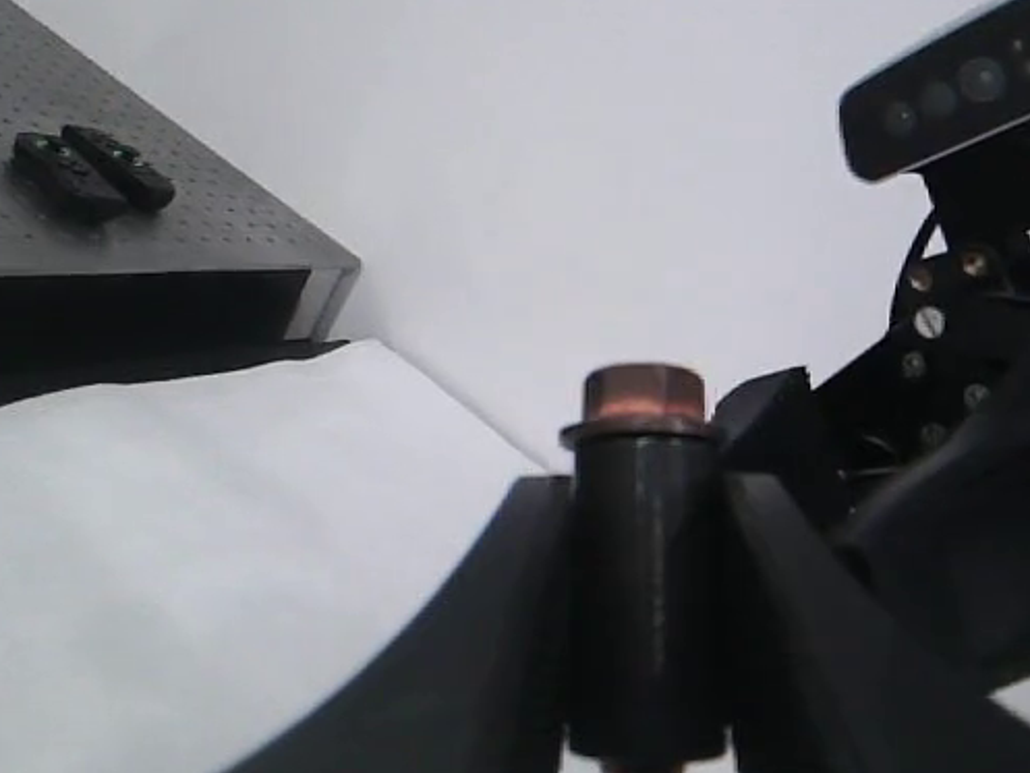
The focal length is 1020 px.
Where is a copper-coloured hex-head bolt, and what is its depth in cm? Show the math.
Position in the image: (635, 388)
Endpoints: (585, 391), (703, 391)
Size in the image = 703 - 585 = 118 px
True size ≈ 1.4 cm
Distance = focal length × true size / size in the image = 1020 × 1.4 / 118 = 12.1 cm
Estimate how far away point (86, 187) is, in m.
0.706
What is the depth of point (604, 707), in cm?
10.2
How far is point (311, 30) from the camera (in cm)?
92.9
